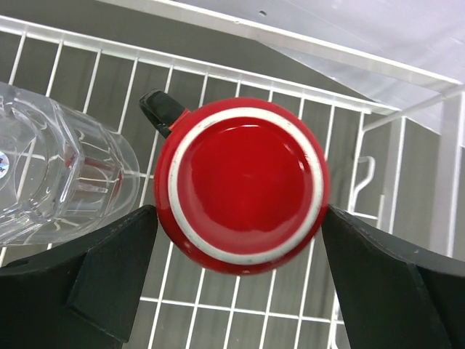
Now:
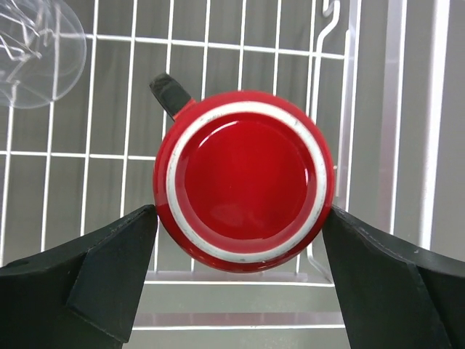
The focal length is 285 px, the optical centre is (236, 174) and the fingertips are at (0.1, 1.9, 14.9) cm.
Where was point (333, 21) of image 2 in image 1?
[368, 178]
